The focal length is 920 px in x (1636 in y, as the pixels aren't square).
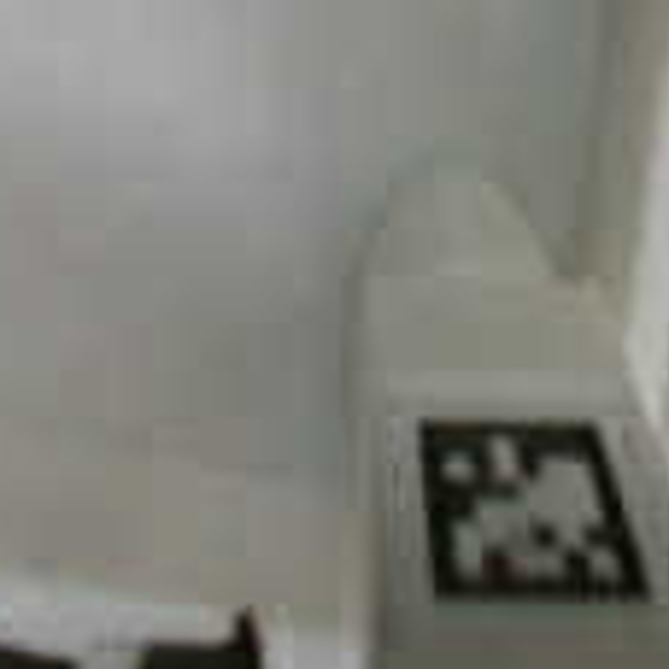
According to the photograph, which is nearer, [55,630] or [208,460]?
[55,630]

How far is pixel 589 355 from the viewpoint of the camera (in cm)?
9.2

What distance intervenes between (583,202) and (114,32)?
0.241 feet

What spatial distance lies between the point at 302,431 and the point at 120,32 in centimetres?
4.5

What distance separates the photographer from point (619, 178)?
0.426 feet

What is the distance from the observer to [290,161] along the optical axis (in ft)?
0.476

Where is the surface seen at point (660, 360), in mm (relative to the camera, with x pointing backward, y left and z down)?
(-123, -44, 2)

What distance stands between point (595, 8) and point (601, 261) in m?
0.023

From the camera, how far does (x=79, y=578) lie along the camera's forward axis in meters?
0.134

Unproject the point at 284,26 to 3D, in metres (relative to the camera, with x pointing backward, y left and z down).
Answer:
(-0.141, 0.008, -0.026)

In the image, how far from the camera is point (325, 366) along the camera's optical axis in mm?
152

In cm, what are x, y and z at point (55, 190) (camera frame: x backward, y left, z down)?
(-14.6, 4.2, -1.2)

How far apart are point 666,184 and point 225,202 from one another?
67 mm

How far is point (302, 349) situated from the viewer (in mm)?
152

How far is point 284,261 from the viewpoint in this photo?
0.149 meters

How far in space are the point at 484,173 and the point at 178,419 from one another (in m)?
0.054

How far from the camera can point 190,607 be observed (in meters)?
0.133

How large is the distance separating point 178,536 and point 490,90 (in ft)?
0.198

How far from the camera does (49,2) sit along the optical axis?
140mm

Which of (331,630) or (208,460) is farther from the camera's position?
(208,460)
